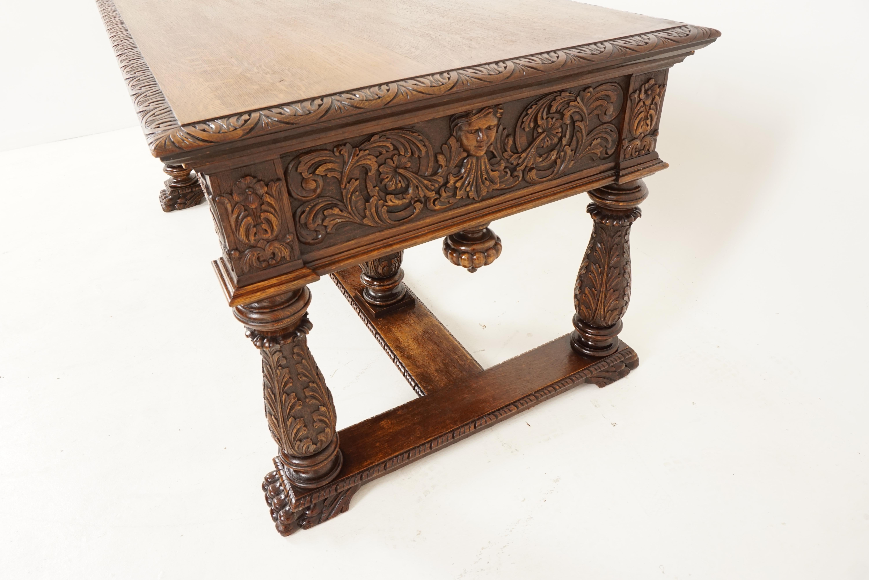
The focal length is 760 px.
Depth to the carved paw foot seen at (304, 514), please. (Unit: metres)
1.26

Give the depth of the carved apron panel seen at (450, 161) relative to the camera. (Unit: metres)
1.07

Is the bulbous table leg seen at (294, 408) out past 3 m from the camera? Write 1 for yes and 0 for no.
0

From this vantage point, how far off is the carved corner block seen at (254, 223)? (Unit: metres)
0.97

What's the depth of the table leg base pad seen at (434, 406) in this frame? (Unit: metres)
1.42

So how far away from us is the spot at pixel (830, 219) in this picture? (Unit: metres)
1.59

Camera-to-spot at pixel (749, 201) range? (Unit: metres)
1.72

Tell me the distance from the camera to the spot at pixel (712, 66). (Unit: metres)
1.72

